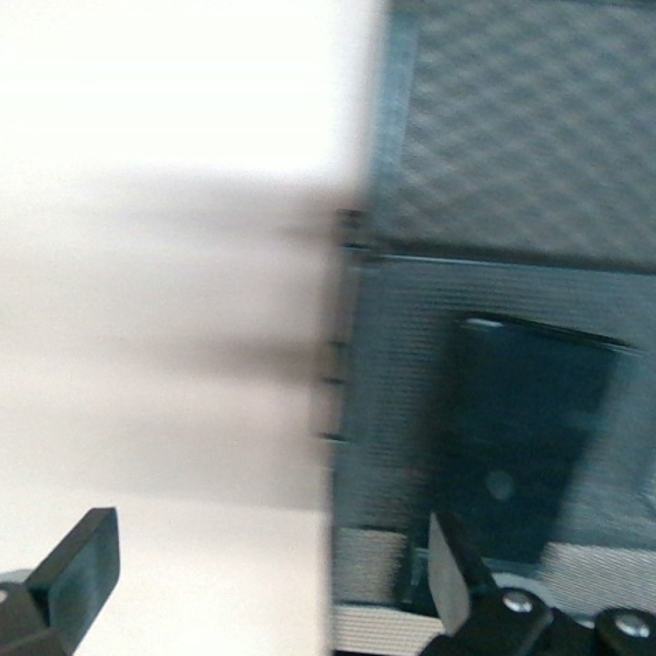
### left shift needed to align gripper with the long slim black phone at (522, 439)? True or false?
False

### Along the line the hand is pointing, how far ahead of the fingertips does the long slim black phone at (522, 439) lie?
10 centimetres

